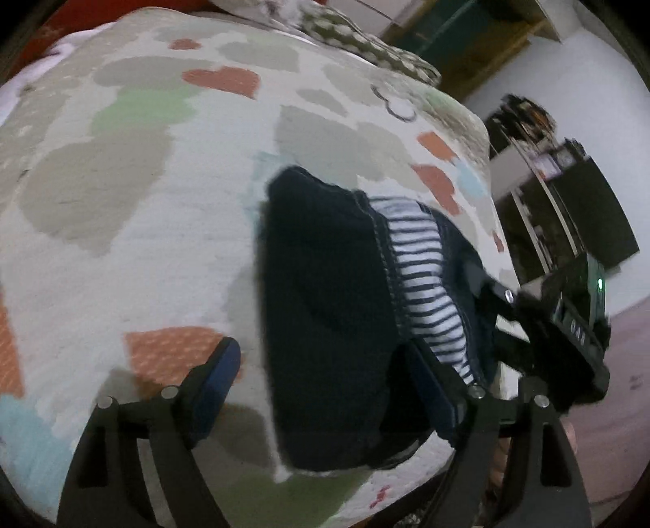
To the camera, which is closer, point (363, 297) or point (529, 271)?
point (363, 297)

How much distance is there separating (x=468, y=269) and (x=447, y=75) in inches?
126.31

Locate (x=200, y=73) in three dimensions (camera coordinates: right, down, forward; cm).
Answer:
(-13.4, -21.7, 18.2)

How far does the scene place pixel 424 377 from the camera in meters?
0.09

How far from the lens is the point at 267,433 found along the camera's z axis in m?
0.10

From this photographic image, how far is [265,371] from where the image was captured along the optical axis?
0.385 ft

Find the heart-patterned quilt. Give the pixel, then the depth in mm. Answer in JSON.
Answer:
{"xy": [122, 227], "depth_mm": 104}

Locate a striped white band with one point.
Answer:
(421, 284)

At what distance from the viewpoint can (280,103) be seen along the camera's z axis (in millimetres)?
212

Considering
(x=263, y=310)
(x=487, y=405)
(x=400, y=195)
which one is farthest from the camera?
(x=400, y=195)

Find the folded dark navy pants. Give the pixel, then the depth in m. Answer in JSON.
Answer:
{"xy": [325, 308], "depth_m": 0.117}

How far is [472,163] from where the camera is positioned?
1.496ft

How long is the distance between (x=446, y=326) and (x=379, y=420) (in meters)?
0.06

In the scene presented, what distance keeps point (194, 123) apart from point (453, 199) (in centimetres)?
33.1

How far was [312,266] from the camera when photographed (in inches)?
4.86

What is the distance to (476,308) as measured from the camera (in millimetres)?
130

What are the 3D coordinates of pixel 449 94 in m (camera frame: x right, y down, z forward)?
(1.383, -1.953, 1.947)

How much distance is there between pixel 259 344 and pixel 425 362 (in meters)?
0.08

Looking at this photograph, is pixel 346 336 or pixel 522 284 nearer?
pixel 346 336

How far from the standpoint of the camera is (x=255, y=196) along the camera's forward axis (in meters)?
0.15
